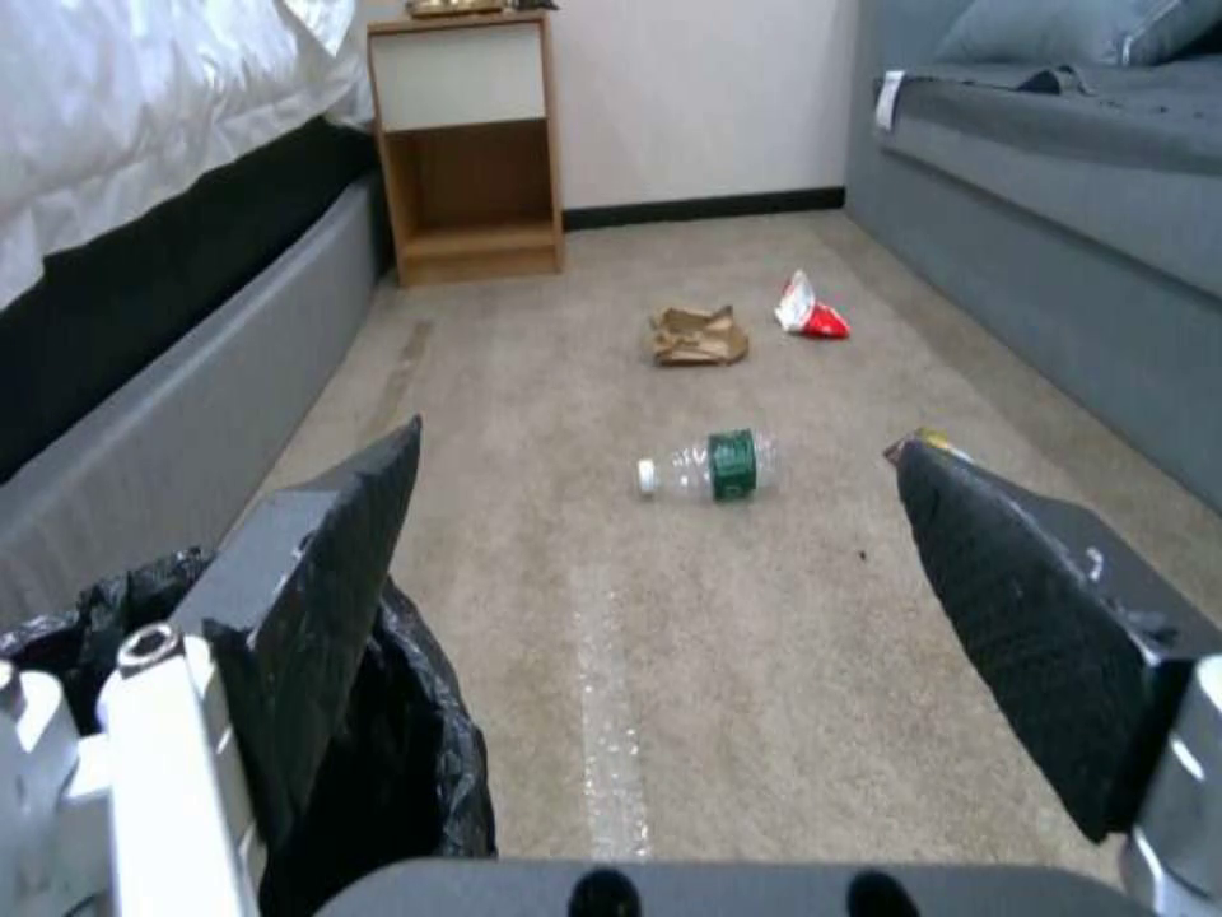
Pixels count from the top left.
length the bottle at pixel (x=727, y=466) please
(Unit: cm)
I'd guess 19.3 cm.

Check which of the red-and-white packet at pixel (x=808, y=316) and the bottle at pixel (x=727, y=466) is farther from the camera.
The red-and-white packet sits farther back.

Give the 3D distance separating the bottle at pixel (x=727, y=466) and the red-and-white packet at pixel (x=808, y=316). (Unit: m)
It's about 0.490 m.

